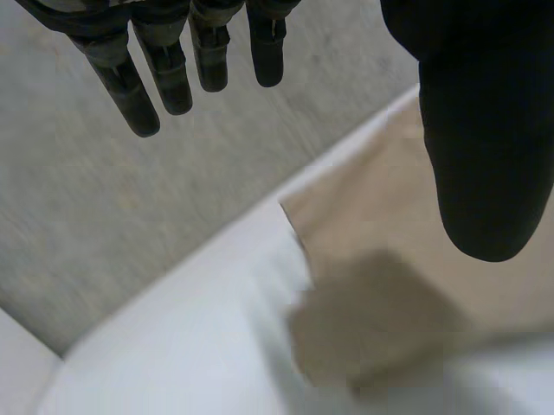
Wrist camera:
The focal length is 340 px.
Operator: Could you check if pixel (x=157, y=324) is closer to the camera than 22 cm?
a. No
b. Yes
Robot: a
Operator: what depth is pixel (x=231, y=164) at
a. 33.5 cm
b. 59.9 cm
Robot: b
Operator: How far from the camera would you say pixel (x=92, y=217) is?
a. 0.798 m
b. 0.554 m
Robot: b
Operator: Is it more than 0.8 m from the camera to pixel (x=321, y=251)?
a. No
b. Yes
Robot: a
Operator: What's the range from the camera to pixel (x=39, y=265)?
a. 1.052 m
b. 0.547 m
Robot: b
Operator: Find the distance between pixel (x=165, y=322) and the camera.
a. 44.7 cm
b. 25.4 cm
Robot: a
